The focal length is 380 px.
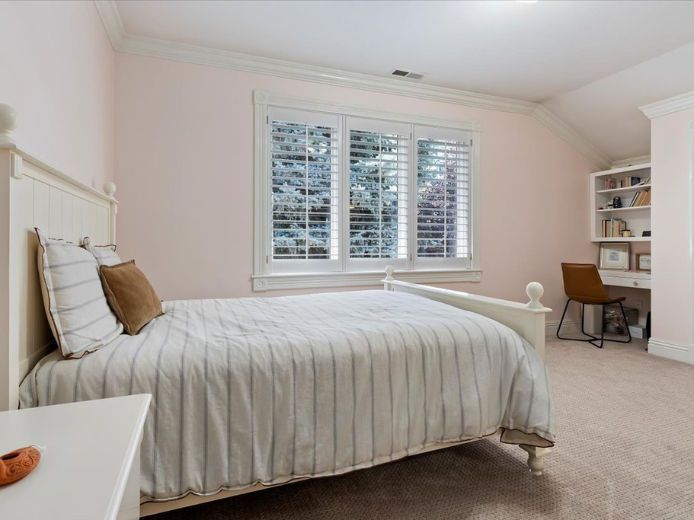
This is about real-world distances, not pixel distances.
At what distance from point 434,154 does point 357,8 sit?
168cm

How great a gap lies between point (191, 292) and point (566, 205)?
425 cm

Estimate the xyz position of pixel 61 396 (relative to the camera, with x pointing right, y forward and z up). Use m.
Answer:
(-0.85, 1.11, -0.40)

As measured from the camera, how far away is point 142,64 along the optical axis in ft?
9.46

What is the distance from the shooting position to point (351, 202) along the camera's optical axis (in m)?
3.53

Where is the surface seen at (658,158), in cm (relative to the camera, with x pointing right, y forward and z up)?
(302, 375, 98)

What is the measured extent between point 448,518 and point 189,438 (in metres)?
1.02

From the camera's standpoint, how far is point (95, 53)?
7.74 ft

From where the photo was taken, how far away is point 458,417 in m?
1.55

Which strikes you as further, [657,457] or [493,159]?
[493,159]

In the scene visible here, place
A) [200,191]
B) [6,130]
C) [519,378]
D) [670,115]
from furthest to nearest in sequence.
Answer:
1. [670,115]
2. [200,191]
3. [519,378]
4. [6,130]

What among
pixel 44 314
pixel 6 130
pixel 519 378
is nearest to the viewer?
pixel 6 130

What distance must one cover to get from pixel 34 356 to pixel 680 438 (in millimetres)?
3047

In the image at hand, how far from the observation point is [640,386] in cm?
289

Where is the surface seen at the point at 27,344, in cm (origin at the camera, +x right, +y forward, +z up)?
(-100, 116, -26)

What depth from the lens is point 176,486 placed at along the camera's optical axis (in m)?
1.16

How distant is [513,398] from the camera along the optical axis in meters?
1.64

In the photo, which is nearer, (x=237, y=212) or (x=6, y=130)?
(x=6, y=130)

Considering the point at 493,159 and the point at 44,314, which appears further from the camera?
the point at 493,159

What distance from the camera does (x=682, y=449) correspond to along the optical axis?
1.98 metres

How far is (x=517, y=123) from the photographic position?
14.1 feet

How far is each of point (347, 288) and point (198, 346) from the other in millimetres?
2251

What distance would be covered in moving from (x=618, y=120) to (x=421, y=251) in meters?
2.57
